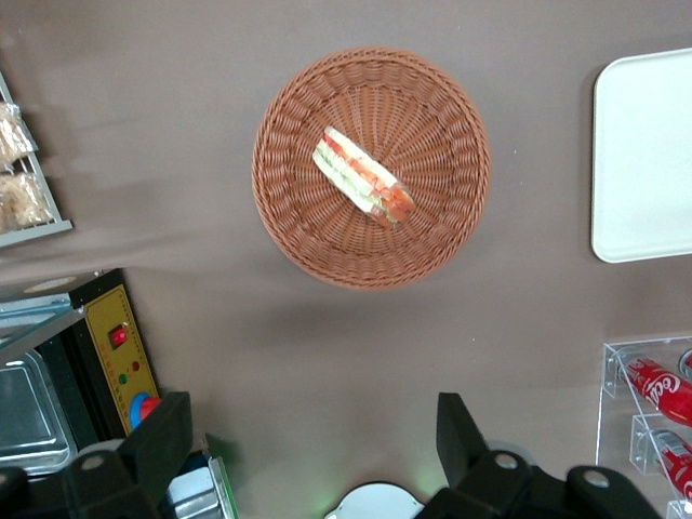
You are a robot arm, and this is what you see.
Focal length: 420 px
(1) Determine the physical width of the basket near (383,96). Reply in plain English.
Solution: Something like 11.4in.
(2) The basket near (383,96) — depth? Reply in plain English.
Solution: About 20.9in.
